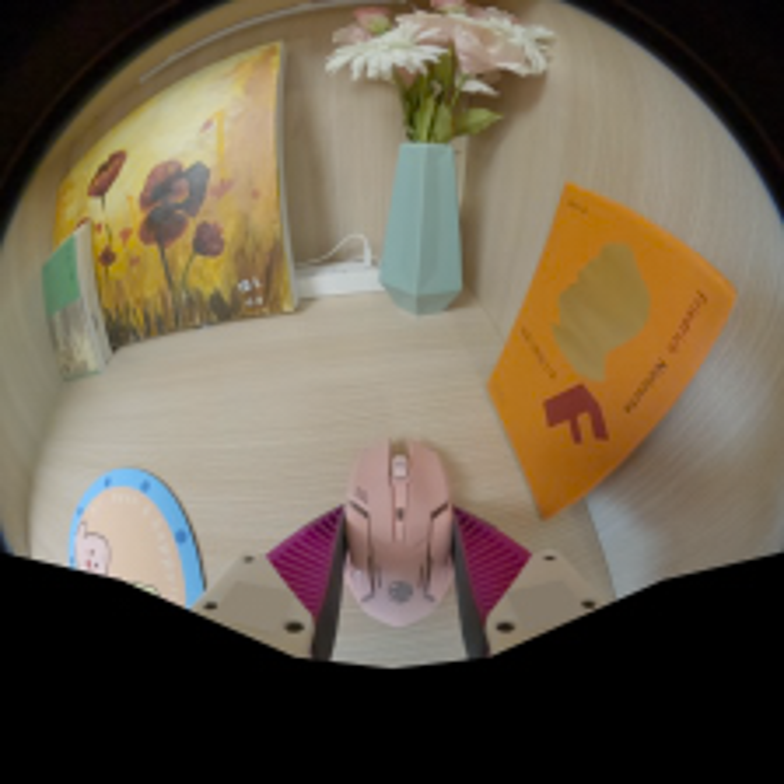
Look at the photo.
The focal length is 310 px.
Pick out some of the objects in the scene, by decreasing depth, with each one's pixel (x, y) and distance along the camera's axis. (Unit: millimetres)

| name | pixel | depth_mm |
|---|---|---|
| white power strip | [351, 274] | 374 |
| light blue vase | [421, 267] | 291 |
| orange book | [617, 316] | 117 |

